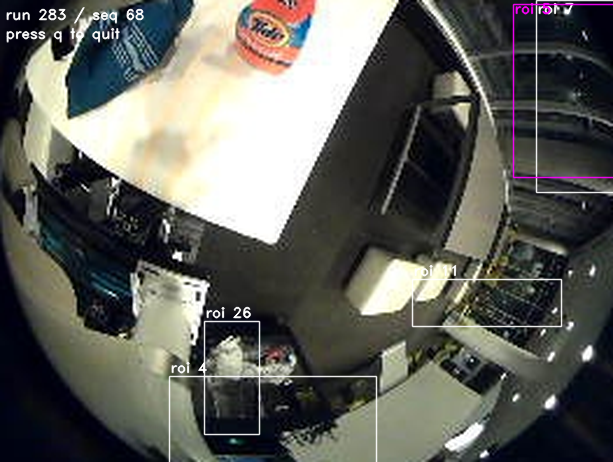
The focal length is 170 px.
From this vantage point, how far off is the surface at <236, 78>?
Roughly 227 millimetres.
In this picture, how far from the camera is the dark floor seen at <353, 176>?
Roughly 1166 millimetres.
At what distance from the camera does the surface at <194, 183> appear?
Roughly 282 millimetres.
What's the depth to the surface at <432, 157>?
Roughly 1378 millimetres.
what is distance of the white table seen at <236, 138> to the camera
Roughly 276 millimetres.
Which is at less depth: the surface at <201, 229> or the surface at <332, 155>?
The surface at <201, 229>.
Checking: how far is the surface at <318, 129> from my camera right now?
Roughly 318 millimetres.
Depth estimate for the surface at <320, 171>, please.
Roughly 1064 millimetres.
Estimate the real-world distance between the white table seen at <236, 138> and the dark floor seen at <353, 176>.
Roughly 1023 millimetres.
